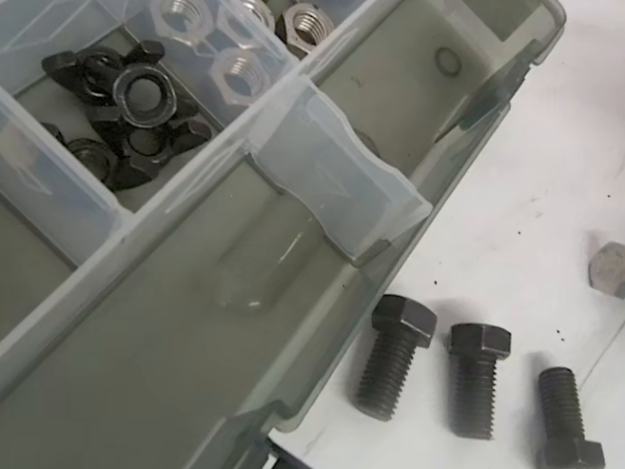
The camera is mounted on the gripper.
Figure out whether the spot at (254,182) or the spot at (182,452) is nearer the camera.
Answer: The spot at (182,452)
In this image, is the spot at (218,330) over 6 inches away from the camera? Write 1 for yes and 0 for no.
Answer: 1
Looking at this photo, what's the depth of the spot at (104,163)? No need to be exact. Don't use digits.
Answer: Nine inches
In this image, is the spot at (203,11) over 16 inches away from the camera? Write 1 for yes and 0 for no.
Answer: 0
What is the depth value of the spot at (591,464)? No need to be exact. Don't use digits.
Answer: Ten inches
Along the viewing direction, how far away is the spot at (57,456)? No need to be exact. Don't use digits.
Answer: Eight inches
